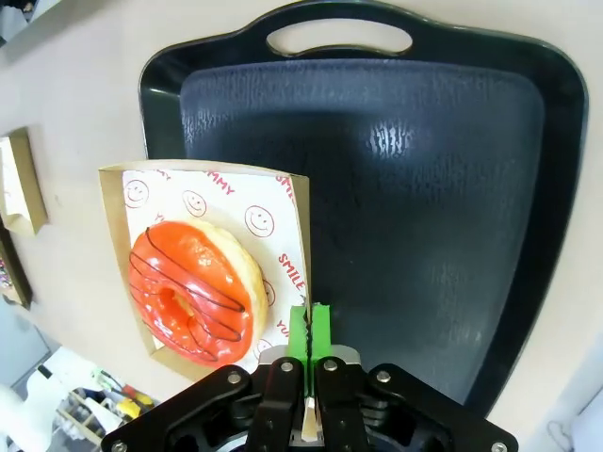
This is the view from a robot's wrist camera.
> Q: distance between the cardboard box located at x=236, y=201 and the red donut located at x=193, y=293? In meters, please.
0.047 meters
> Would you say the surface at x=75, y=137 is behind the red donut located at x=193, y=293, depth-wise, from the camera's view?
yes
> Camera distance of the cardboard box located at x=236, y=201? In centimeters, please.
15.0 centimeters
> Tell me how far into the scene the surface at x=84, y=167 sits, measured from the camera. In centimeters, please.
31.3 centimeters
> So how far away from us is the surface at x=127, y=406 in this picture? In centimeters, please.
80.9 centimeters
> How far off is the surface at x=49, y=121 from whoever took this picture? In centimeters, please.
30.8 centimeters
